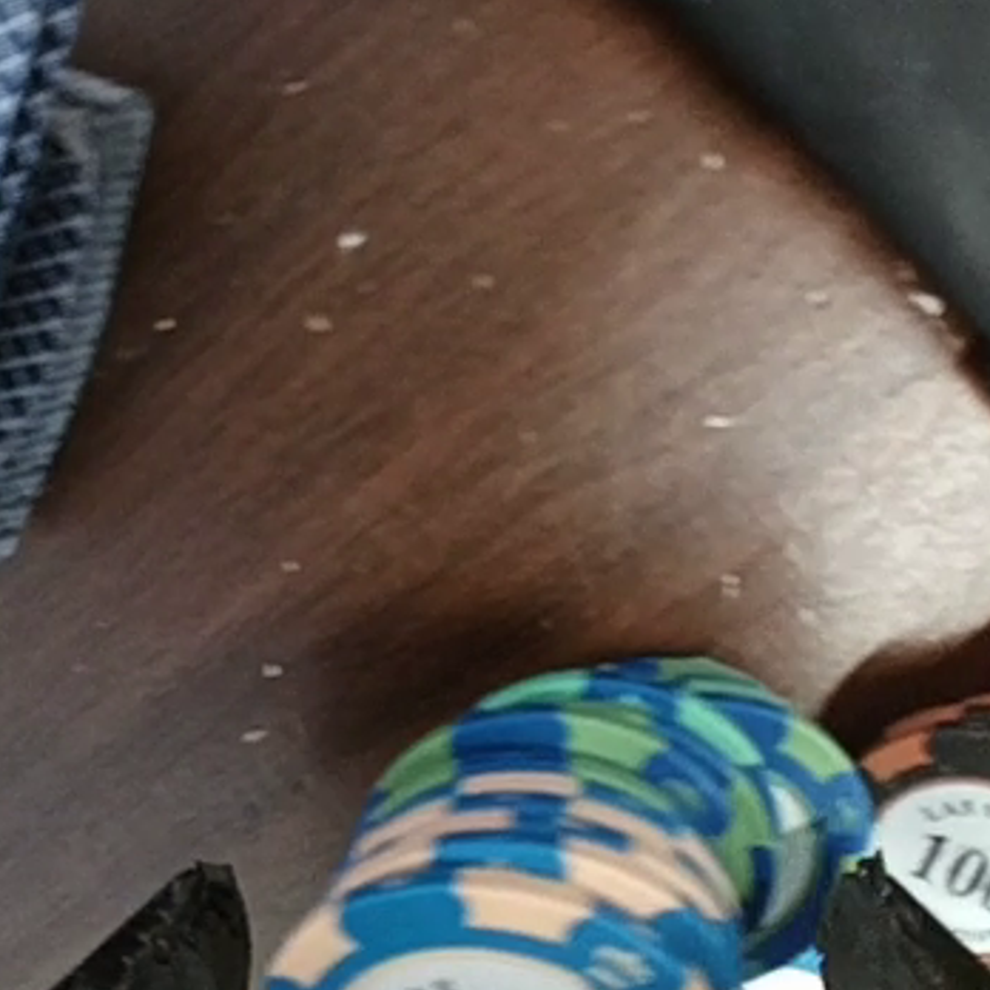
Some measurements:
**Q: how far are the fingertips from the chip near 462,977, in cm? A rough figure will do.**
Measured from the fingertips, the chip near 462,977 is 3 cm away.

